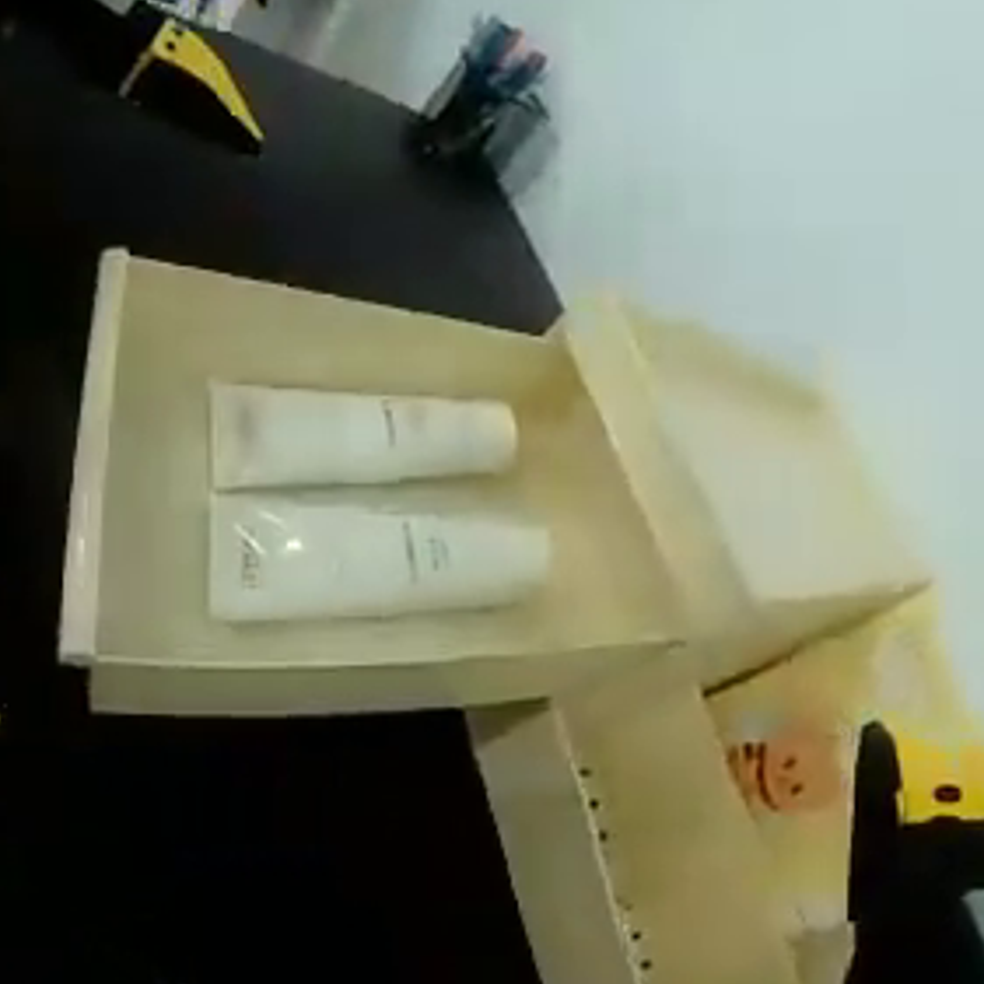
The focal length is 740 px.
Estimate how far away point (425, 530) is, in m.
0.242
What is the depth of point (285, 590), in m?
0.218
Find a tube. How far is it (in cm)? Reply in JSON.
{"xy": [288, 562], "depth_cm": 22.4}
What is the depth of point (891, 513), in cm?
33.6
